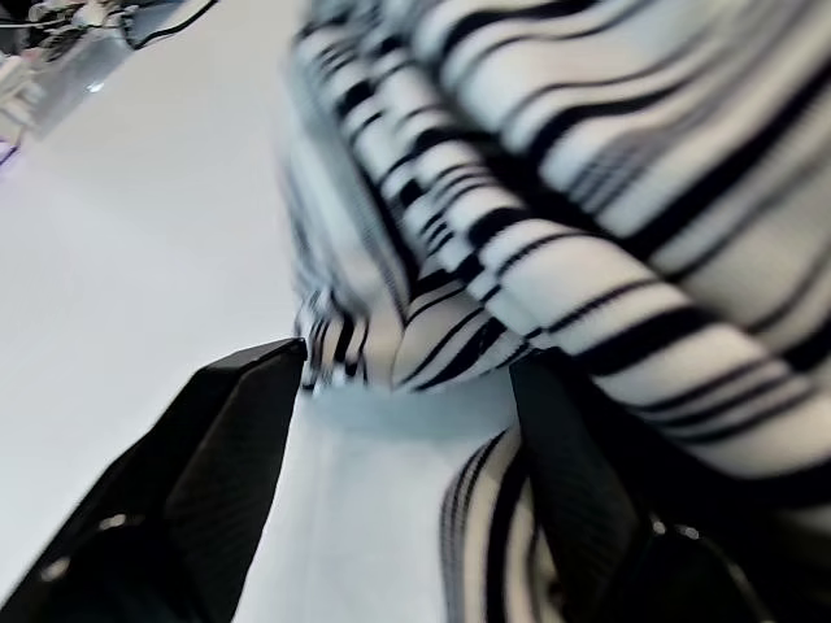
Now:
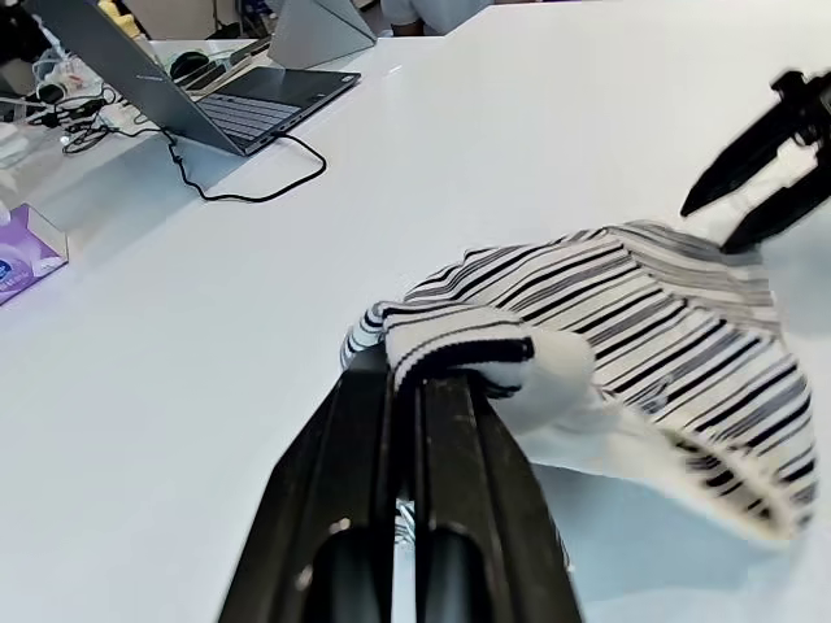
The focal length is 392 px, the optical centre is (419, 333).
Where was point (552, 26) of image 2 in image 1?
out of view
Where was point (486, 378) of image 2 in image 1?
on the gripper
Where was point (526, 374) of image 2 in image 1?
moved
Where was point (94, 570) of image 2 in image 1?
out of view
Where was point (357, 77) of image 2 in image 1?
out of view
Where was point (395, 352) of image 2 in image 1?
moved
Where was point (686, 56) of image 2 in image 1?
out of view
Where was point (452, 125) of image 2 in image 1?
out of view
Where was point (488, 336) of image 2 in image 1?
moved
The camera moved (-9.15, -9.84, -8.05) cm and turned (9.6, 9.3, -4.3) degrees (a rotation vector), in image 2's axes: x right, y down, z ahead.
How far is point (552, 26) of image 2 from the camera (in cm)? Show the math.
Match in image 1: out of view, so can't triangulate
Depth ≈ 62.2 cm
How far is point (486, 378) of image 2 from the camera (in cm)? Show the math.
Match in image 1: it moves with the camera, so can't triangulate
Depth ≈ 7.9 cm
